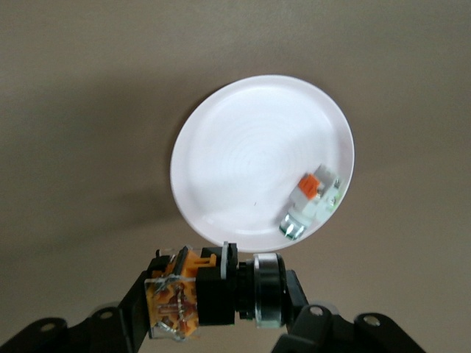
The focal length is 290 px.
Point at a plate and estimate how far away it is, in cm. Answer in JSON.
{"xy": [263, 132], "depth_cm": 28.3}
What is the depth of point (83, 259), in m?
0.308
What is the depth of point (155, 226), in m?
0.307
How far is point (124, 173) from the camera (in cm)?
28.0
